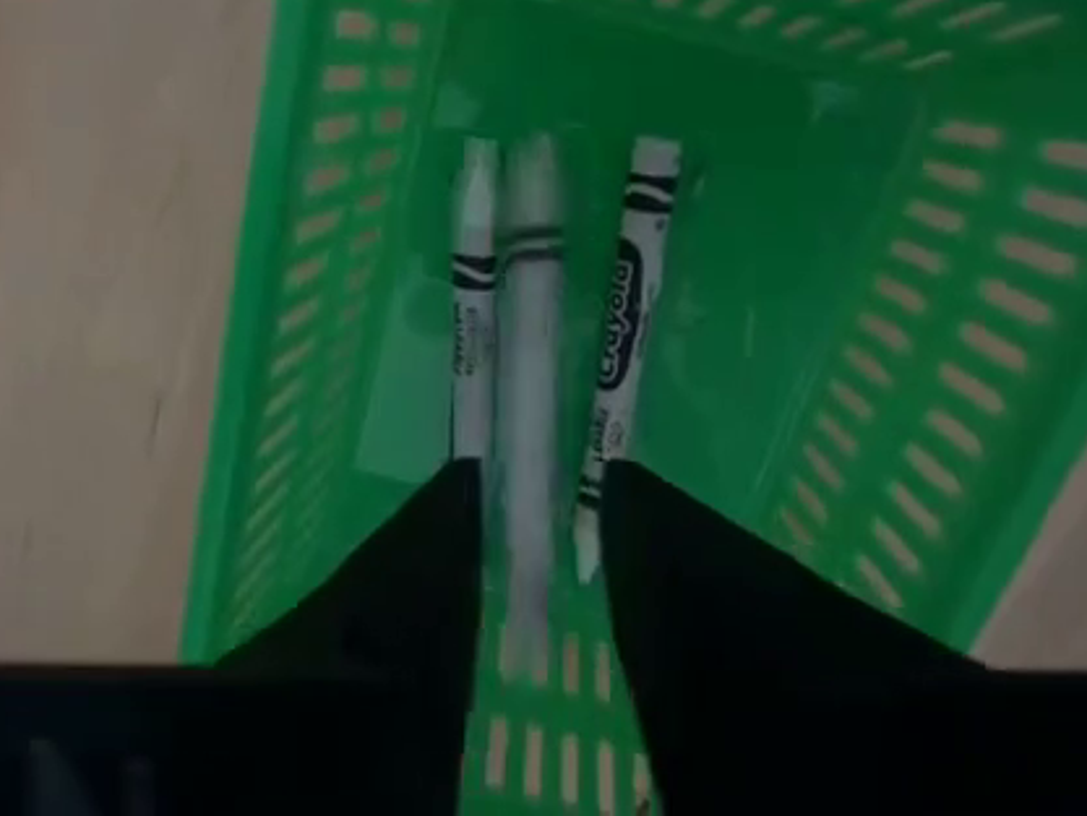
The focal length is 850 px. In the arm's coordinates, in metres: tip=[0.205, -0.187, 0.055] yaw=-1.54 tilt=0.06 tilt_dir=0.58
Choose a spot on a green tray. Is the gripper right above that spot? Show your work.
Green tray: at (960, 95)
Where the gripper would land: (532, 370)
Gap right in the picture ≈ 0.071 m
Gap up in the picture ≈ 0.050 m
Picture right, in the arm's axes = (cos(yaw), sin(yaw)) = (cos(-1.54), sin(-1.54)) = (0.031, -1.000)
Picture up, in the arm's axes = (-sin(yaw), cos(yaw)) = (1.000, 0.031)
Move = gap right · picture right + gap up · picture up = 0.071 · (0.031, -1.000) + 0.050 · (1.000, 0.031) = (0.052, -0.069) m
Target = tip + move = (0.205, -0.187) + (0.052, -0.069) = (0.257, -0.256) m
Length of the move = √(0.052² + (-0.069)²) = 0.086 m
Lined up (within 0.02 m)? 0.086 ≥ 0.02, so no
